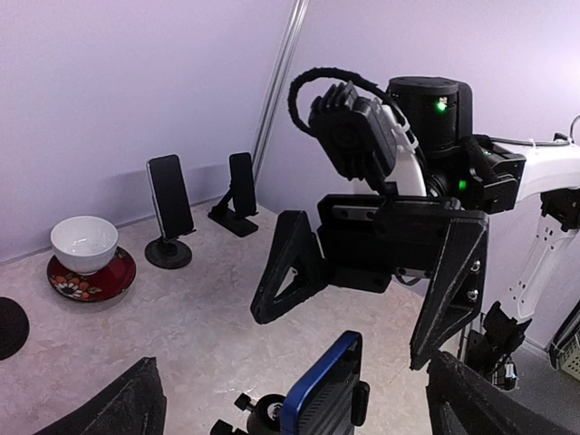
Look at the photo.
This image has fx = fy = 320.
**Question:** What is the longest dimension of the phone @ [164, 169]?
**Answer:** 143 mm.

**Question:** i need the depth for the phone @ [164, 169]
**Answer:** 525 mm.

